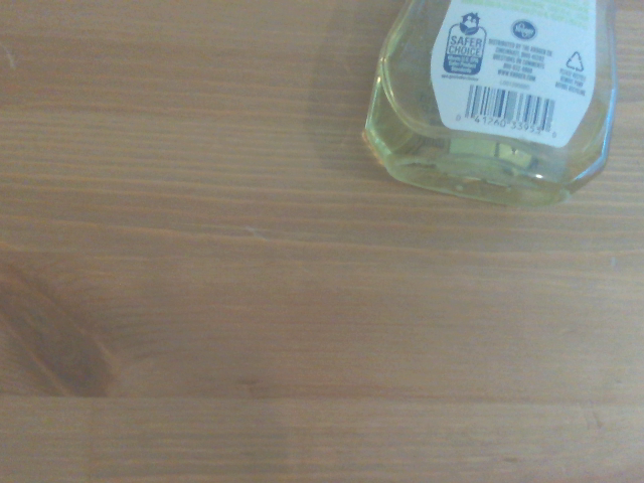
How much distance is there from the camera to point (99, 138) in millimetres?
204

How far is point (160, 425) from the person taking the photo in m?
0.200

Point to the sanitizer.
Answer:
[492,100]

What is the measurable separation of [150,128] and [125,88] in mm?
16

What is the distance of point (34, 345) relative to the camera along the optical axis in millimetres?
199

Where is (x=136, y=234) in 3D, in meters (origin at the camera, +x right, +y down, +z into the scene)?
(-0.061, -0.005, 0.203)

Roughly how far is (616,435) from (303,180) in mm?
138

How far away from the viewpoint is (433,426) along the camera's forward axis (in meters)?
0.206

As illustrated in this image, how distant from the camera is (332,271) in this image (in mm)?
207

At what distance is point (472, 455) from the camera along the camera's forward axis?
206 mm

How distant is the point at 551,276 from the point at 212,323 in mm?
117

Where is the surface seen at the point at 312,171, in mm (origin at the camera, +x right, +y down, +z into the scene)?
(-2, -27, 209)

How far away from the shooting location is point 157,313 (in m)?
0.202

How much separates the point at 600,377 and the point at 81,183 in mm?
187

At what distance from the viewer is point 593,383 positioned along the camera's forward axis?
8.29 inches
